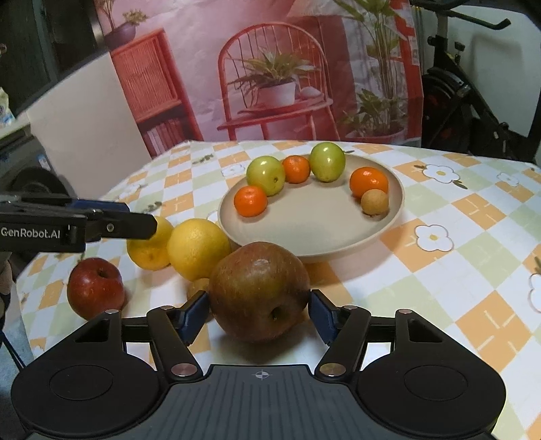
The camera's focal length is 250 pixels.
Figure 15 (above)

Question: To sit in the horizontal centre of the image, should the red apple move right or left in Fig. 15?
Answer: Right

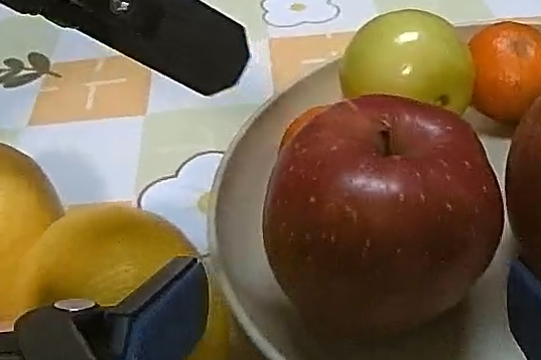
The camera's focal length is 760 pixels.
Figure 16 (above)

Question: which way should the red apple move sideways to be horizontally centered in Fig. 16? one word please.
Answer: Left

